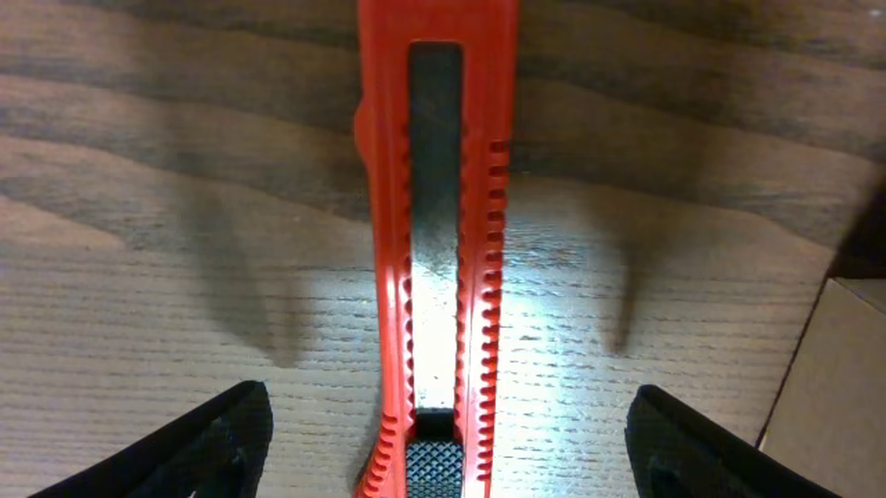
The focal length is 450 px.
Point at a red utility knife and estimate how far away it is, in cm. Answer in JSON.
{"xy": [447, 36], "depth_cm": 7.1}
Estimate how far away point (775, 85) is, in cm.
8.3
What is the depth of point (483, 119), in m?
0.075
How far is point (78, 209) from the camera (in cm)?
9.0
